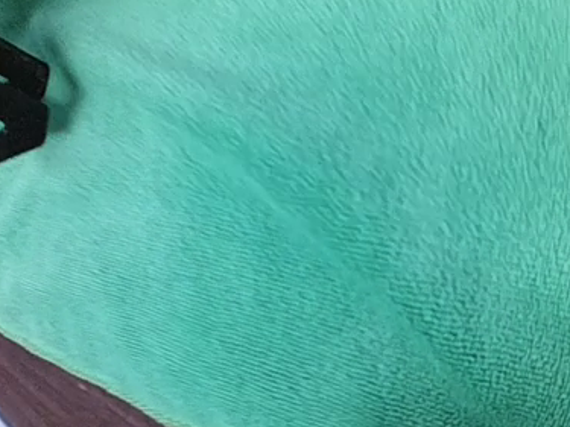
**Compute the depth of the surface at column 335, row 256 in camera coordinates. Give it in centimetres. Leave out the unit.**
11.8

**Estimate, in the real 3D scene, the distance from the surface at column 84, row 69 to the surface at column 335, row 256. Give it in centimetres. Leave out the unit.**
11.7

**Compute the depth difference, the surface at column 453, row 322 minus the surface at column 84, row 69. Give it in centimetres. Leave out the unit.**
-7.0

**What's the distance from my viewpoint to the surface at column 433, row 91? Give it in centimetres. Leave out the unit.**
10.5

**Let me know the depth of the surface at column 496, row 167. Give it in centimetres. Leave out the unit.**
9.7

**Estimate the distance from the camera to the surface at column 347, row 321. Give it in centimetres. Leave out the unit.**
11.7

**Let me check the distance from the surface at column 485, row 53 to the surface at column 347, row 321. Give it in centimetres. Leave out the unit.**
6.7

